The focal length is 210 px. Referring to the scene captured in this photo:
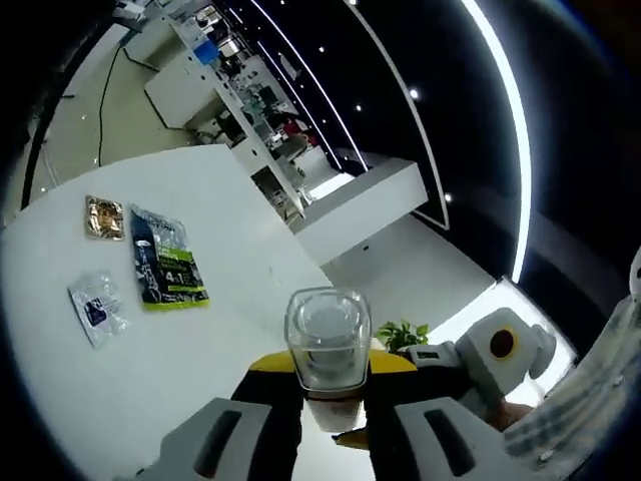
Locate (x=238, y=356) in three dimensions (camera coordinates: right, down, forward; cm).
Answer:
(-13.3, 15.0, 26.3)

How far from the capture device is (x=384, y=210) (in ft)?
9.89

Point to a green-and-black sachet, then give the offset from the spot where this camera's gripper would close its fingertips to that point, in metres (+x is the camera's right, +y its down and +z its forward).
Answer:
[165,271], offset (-0.211, -0.028, 0.090)

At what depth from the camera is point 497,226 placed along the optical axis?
213.8 centimetres

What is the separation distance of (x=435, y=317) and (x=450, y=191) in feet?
6.06

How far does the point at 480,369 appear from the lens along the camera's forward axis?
4.76 inches

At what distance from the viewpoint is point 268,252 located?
2.110 ft

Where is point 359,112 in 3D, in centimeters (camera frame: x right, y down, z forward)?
(59.4, -284.2, 356.3)

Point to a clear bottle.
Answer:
(328, 336)

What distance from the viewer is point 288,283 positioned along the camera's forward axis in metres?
0.65

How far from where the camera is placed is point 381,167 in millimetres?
3093

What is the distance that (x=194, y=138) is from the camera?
2.13m

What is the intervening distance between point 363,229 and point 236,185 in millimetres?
2554

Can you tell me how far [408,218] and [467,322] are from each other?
2.32 meters

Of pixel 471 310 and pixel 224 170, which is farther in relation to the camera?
pixel 471 310

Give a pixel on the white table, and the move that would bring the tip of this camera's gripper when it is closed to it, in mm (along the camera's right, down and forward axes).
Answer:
[230, 220], offset (-252, -134, 375)

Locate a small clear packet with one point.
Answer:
(97, 309)

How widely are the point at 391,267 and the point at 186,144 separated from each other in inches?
134.79

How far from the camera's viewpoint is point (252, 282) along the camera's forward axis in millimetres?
443

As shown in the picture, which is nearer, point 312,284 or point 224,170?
point 224,170

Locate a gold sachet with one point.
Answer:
(105, 215)

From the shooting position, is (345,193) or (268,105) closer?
(345,193)
